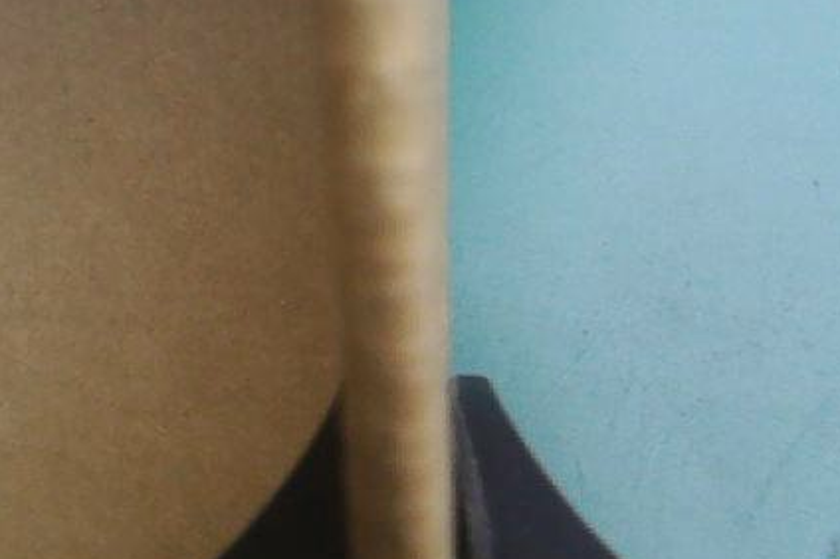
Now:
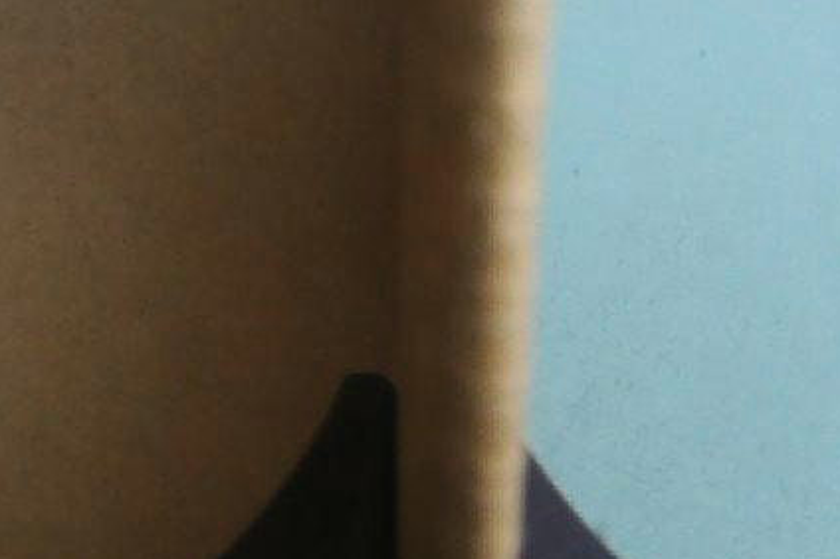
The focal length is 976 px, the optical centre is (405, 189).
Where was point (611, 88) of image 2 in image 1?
out of view
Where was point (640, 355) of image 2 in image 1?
out of view
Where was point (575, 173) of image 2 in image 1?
[809, 182]
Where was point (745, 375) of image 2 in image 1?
out of view
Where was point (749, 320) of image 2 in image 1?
out of view
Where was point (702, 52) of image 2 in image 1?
out of view
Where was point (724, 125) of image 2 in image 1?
out of view
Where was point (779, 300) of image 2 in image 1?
out of view
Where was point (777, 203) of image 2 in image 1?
out of view
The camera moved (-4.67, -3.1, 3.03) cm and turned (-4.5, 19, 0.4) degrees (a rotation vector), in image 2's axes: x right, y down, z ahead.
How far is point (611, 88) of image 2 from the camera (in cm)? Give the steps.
In image 1: out of view, so can't triangulate
Depth by eye ≈ 43.4 cm
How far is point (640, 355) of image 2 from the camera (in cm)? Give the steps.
In image 1: out of view, so can't triangulate
Depth by eye ≈ 40.3 cm
